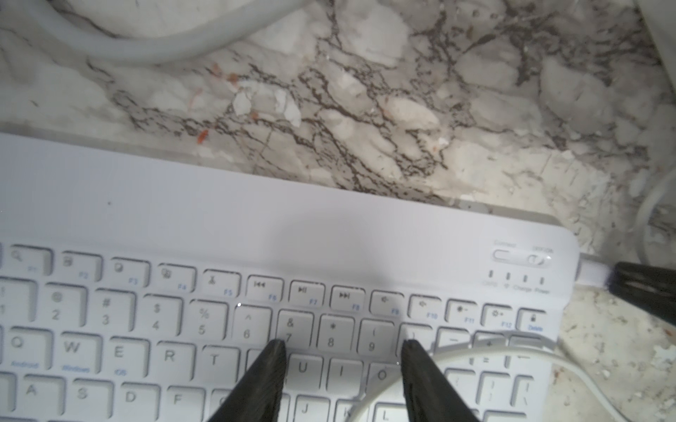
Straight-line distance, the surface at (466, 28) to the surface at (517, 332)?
The vector from the surface at (466, 28) to the surface at (517, 332) has a length of 0.119 m.
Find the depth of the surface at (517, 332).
The estimated depth of the surface at (517, 332) from the camera is 0.102 m.
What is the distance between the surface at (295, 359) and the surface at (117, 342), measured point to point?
The direct distance between the surface at (295, 359) and the surface at (117, 342) works out to 0.066 m.
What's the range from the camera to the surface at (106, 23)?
The depth at the surface at (106, 23) is 0.082 m.
